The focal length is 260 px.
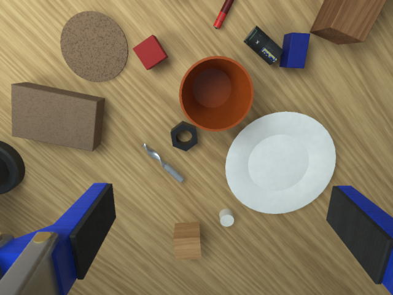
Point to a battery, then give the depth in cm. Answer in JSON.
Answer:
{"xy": [263, 45], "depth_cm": 34.8}

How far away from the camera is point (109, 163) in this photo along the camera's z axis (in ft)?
1.406

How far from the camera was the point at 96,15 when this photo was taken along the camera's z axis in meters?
0.354

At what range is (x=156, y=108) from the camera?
40.0 centimetres

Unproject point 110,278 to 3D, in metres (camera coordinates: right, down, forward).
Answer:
(-0.168, 0.254, 0.505)

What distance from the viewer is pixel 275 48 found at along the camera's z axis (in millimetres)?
351

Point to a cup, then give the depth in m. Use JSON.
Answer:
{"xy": [216, 93], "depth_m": 0.390}

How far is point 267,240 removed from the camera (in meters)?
0.481

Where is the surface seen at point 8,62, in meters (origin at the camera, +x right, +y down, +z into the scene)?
(-0.272, -0.123, 0.376)

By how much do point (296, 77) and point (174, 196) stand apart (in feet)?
0.901

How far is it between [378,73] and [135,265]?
0.523 metres

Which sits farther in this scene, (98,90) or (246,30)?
(98,90)

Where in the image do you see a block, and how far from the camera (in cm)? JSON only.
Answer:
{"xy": [150, 52], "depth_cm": 34.4}

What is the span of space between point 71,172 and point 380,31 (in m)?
0.516

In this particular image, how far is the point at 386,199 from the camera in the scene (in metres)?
0.456

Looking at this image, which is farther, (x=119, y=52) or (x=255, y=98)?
(x=255, y=98)

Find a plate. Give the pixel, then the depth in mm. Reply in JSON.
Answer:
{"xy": [281, 162], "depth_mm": 427}

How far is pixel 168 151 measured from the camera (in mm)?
422

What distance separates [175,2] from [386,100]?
13.69 inches

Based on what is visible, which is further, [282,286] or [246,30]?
[282,286]

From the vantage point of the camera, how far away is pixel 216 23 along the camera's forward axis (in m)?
0.353

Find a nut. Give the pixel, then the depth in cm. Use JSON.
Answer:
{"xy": [181, 143], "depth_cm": 40.6}
